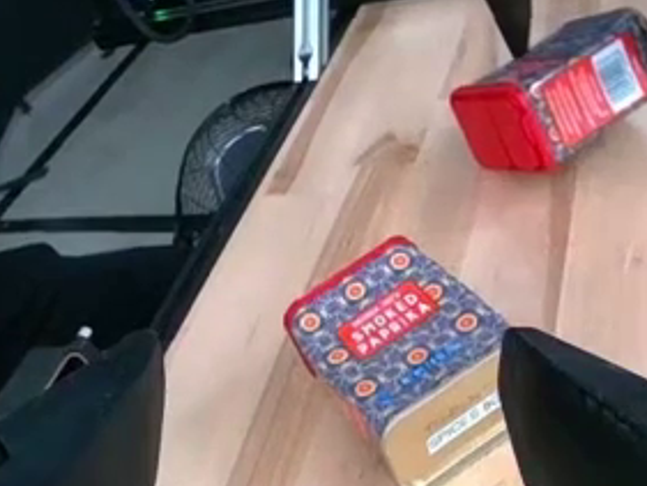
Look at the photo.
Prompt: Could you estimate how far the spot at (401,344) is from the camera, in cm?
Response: 28.2

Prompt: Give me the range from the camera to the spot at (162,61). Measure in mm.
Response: 2890

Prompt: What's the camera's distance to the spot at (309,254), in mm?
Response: 405

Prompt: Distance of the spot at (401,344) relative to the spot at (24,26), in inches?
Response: 120.6

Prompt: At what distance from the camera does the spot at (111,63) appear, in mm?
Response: 3028

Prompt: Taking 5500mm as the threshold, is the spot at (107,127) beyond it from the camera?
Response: no

